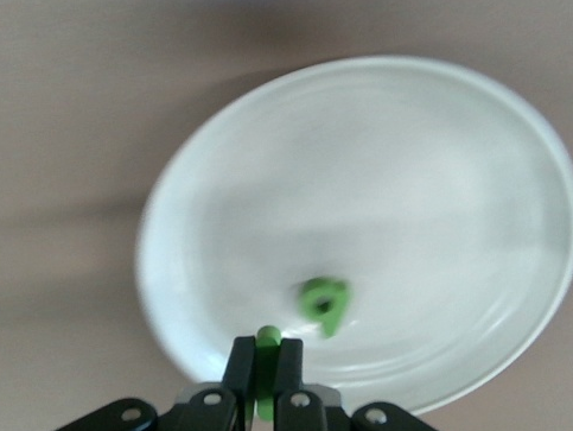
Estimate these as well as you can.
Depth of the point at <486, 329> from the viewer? 0.24 m.
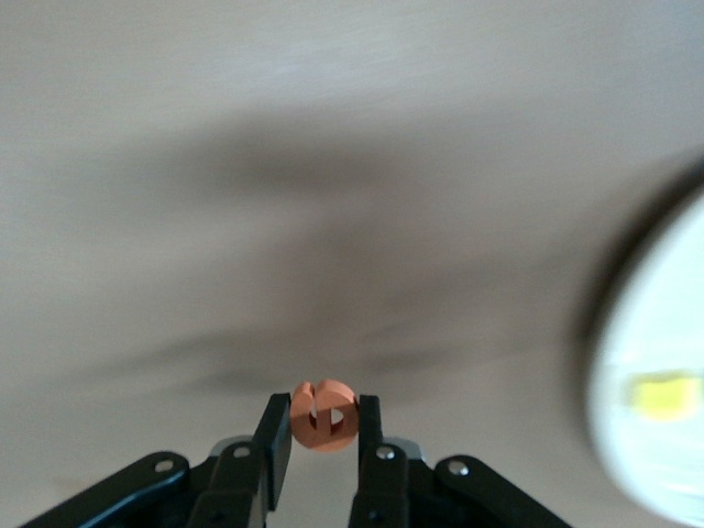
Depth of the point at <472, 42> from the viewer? 0.16 m.
